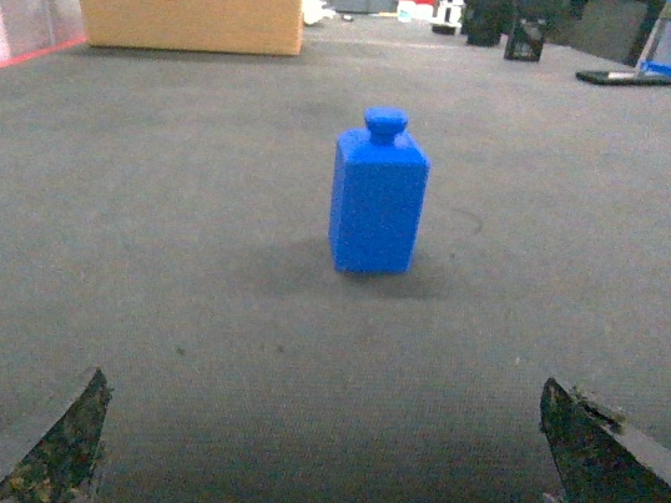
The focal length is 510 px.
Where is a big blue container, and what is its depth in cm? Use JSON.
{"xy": [381, 164], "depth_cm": 26.3}
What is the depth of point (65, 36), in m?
1.18
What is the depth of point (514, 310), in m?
0.27
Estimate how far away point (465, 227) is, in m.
0.36
